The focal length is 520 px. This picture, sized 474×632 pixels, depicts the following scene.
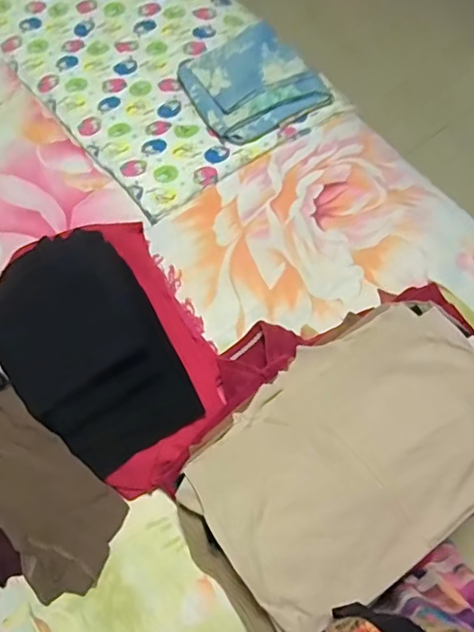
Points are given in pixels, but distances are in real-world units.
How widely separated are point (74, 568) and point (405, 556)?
1.454 ft

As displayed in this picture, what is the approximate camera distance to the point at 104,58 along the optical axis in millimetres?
1090

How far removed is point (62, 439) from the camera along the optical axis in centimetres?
72.1

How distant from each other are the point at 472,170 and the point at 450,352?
4.362 ft

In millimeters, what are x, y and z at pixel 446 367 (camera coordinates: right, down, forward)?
(278, 72, 704)

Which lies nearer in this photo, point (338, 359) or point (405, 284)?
point (338, 359)

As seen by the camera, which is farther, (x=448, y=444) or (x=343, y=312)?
(x=343, y=312)

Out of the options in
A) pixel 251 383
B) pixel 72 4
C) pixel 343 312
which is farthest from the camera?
pixel 72 4

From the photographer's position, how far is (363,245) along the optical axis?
0.938m

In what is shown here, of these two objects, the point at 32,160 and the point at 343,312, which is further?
the point at 32,160

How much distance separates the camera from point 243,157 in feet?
3.280

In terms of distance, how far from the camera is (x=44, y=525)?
0.687 metres

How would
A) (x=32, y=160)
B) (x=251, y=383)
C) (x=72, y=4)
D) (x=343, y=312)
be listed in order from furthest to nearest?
(x=72, y=4)
(x=32, y=160)
(x=343, y=312)
(x=251, y=383)

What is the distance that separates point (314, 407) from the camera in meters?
0.686

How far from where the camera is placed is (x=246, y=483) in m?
0.645

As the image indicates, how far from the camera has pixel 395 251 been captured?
3.051 feet

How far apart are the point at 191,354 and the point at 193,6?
2.545ft

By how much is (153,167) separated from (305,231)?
0.945 ft

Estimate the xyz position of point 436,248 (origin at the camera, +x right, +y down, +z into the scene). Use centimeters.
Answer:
(33.9, -10.9, 93.6)

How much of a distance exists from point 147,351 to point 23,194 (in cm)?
43.1

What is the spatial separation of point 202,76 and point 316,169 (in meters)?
0.269

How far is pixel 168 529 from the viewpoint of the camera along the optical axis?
2.338 ft

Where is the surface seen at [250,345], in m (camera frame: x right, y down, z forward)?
(0.021, 0.048, 0.798)
